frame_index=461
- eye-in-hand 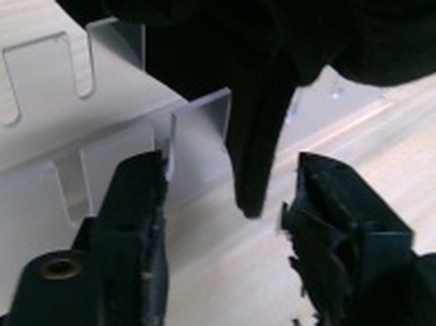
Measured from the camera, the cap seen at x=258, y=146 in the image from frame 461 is 12.1 centimetres away.
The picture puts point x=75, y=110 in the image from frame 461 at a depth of 23.3 centimetres.
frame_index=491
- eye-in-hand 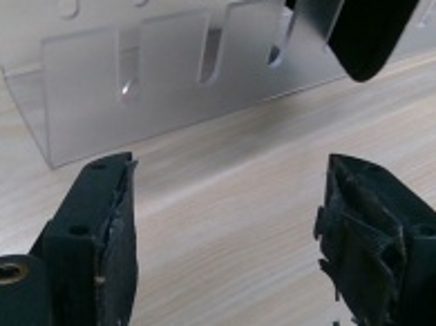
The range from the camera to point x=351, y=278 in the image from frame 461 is 8.1 centimetres.
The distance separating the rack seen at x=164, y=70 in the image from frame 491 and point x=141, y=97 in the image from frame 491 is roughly 1.5 centimetres.
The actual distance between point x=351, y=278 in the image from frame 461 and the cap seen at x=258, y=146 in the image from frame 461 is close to 4.7 centimetres.
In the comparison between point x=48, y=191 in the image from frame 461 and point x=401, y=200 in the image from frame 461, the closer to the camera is point x=48, y=191 in the image from frame 461.
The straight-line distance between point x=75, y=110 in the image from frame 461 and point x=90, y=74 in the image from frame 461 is 1.9 centimetres.
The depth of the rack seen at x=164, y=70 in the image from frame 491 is 19.8 centimetres.
